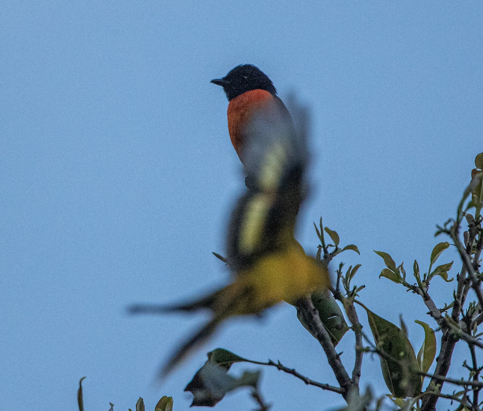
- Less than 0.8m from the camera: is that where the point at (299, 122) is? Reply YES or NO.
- YES
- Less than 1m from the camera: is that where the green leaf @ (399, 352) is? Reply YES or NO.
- YES
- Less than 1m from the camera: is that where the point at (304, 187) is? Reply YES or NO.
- YES
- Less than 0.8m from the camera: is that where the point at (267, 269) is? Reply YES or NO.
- YES
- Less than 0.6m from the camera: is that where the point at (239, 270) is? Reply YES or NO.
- YES
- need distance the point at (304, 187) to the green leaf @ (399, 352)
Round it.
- approx. 0.10m
